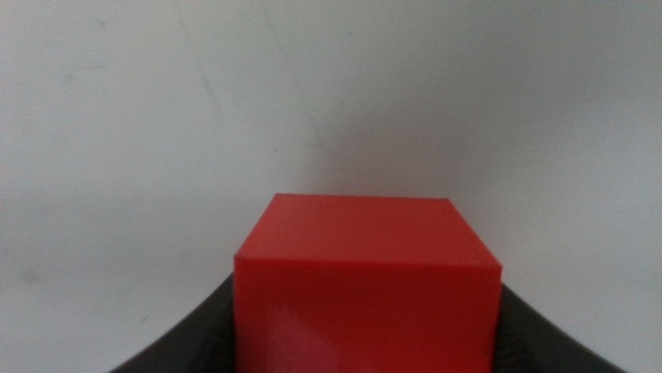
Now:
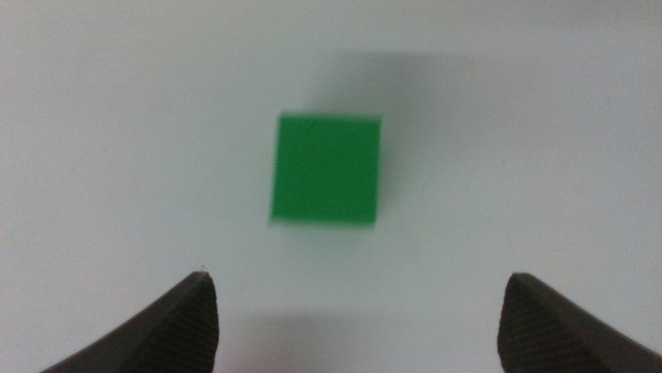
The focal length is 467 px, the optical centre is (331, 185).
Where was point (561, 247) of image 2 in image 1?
out of view
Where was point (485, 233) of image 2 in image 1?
out of view
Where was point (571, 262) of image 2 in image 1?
out of view
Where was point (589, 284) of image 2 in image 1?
out of view
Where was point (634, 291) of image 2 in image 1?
out of view
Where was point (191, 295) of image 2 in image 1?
on the gripper
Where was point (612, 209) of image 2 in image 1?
out of view
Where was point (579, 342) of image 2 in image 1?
on the gripper
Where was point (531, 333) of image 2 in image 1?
on the gripper
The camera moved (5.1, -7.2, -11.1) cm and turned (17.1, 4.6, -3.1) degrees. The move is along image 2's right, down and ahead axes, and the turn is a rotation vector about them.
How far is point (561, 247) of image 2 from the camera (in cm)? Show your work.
Same point in image 1: out of view, so can't triangulate
Depth ≈ 26.4 cm
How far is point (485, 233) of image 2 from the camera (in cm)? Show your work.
Same point in image 1: out of view, so can't triangulate
Depth ≈ 26.4 cm
